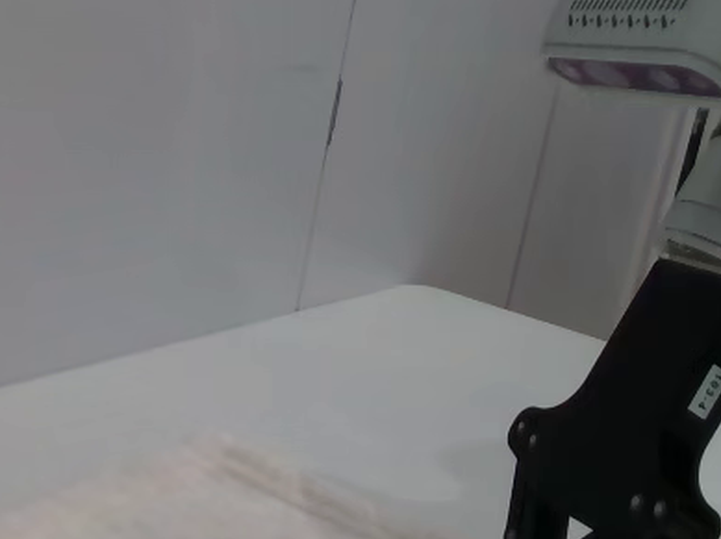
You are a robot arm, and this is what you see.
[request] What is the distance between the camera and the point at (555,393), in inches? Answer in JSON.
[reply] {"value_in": 27.9}
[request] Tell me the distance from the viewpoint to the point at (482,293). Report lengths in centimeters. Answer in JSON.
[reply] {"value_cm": 103.7}
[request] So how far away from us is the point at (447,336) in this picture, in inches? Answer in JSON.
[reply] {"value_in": 31.2}
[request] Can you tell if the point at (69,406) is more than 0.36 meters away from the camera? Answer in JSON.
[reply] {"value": true}
